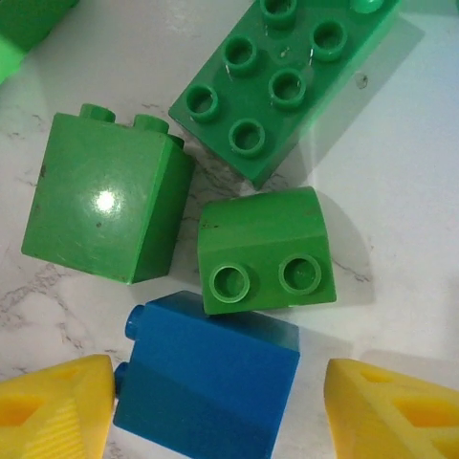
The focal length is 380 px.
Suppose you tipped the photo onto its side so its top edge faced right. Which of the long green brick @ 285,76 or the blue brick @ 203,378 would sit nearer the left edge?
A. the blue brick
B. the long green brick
A

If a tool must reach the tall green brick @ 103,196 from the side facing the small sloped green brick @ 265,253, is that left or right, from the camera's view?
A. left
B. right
B

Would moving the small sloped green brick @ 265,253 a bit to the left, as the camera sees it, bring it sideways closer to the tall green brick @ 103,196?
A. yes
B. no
A

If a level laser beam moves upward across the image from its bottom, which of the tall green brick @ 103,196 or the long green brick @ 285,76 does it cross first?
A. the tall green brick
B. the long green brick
A

